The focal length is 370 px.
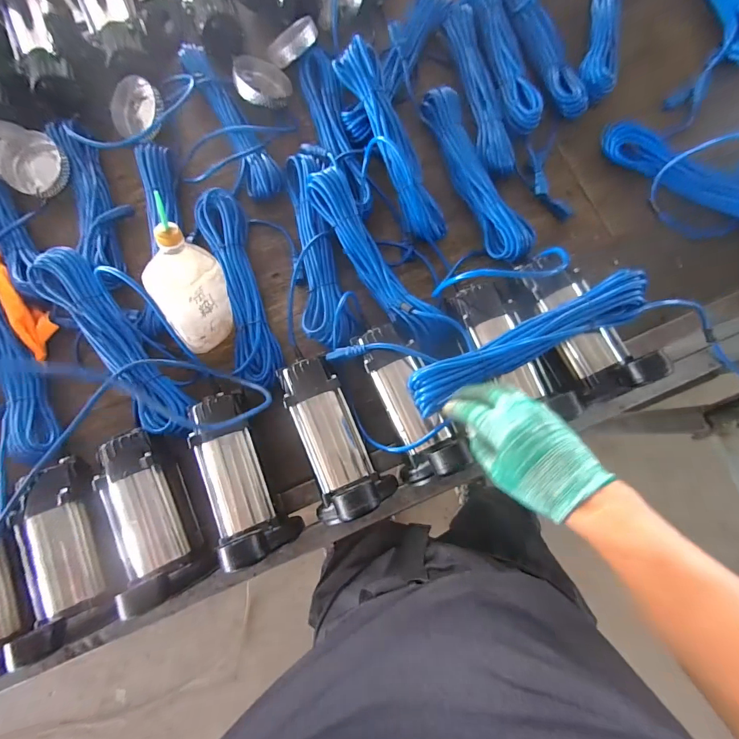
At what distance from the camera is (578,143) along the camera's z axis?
2.275ft

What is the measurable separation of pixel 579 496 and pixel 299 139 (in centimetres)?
76.6

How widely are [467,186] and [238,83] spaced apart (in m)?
0.45

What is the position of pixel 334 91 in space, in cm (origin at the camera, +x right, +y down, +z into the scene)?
(-6.4, -50.9, 68.5)

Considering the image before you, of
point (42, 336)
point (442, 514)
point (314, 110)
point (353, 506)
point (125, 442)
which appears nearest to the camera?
point (353, 506)

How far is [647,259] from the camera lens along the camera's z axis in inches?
26.39

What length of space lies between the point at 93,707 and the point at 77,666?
0.572 ft

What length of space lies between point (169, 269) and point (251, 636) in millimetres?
1253

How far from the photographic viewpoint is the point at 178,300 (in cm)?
51.1

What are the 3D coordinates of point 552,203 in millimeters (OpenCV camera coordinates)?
(322, -292, 658)

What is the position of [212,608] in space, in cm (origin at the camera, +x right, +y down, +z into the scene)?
(-53.5, 81.6, 127.4)

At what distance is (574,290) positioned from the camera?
0.56 metres

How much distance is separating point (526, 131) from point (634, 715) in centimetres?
77.3

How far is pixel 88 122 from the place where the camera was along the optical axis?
689 mm

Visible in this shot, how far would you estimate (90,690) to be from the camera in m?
1.34

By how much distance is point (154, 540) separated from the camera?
1.714 ft

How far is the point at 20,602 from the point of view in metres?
0.51

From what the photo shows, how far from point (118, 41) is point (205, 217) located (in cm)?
35.2

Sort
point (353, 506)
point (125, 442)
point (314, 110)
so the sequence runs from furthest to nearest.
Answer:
point (314, 110) → point (125, 442) → point (353, 506)

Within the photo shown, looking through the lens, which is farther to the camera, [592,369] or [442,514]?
[442,514]

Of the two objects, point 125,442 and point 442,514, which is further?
point 442,514

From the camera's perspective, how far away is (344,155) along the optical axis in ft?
2.18

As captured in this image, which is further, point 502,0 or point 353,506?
point 502,0
